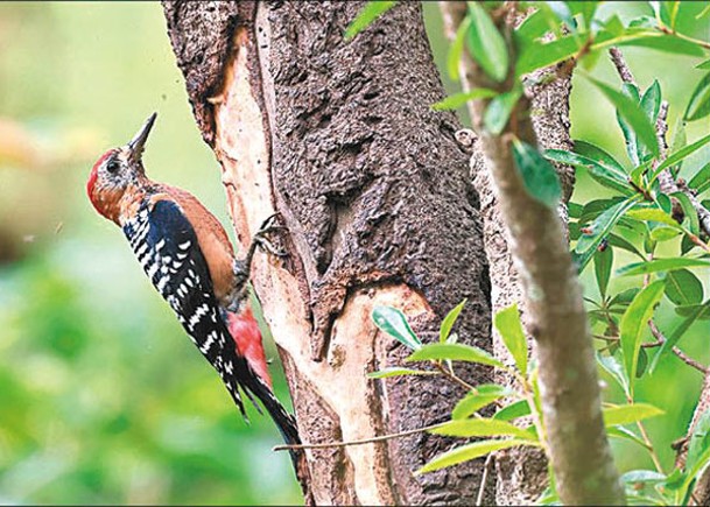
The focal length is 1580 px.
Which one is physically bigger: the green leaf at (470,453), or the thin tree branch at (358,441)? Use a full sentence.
Between the green leaf at (470,453) and the thin tree branch at (358,441), the physically larger object is the thin tree branch.

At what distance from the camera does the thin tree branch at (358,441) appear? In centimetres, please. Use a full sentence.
Measured from the camera, the thin tree branch at (358,441) is 90.2 cm away.

